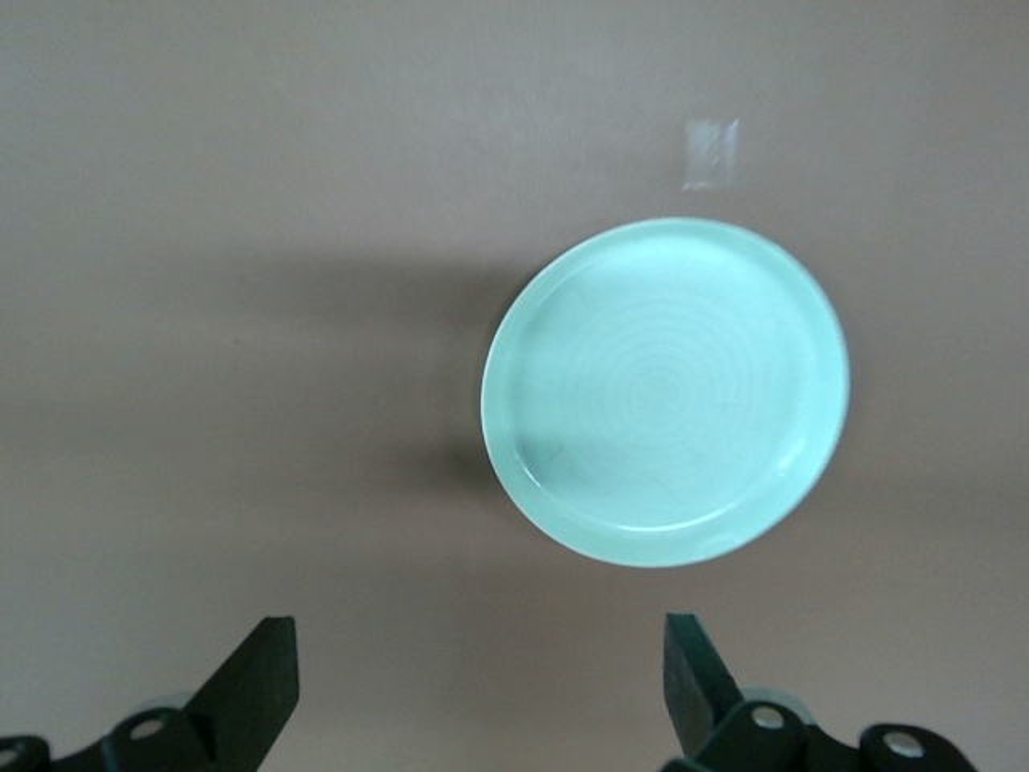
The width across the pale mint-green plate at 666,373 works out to 18.5 centimeters.
